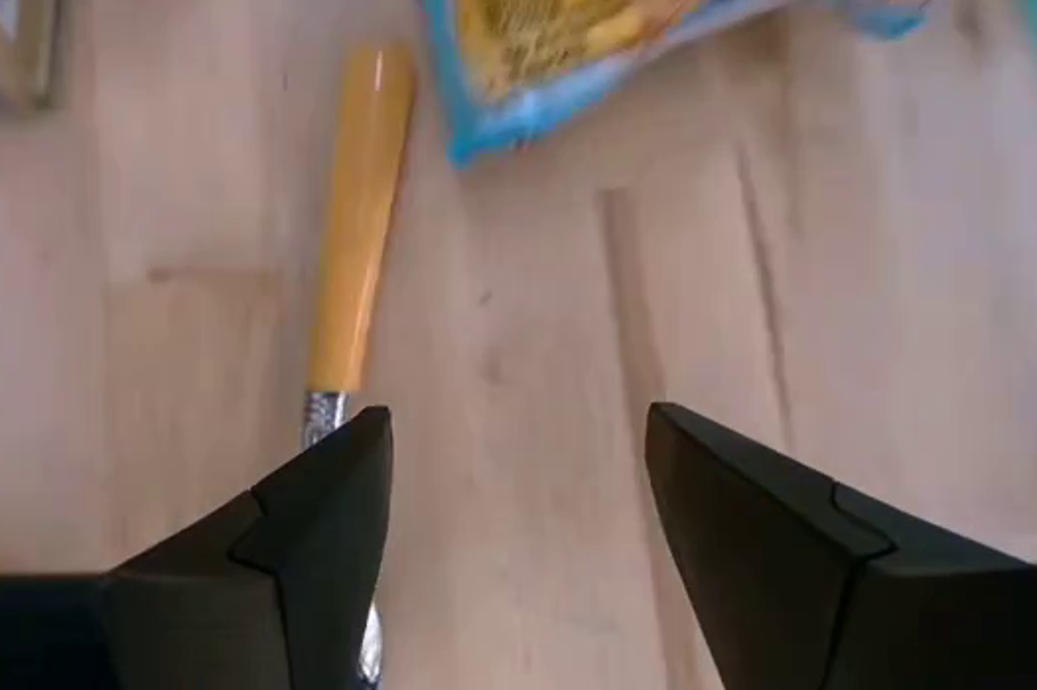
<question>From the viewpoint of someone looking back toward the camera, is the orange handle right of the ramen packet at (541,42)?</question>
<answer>Yes</answer>
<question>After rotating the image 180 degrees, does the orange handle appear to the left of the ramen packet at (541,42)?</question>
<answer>No</answer>
